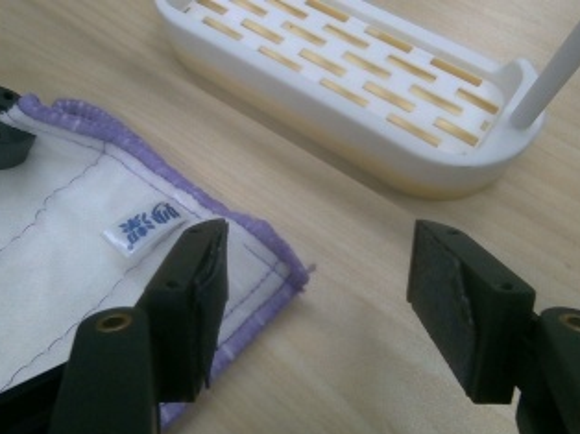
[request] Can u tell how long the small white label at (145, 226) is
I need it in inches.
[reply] About 1.0in, I think.
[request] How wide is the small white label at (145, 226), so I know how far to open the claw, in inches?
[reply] It's about 0.5in across.
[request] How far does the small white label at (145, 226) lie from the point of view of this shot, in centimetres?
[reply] Somewhere near 14.3cm.
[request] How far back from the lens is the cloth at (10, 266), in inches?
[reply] Depth: 5.7in.
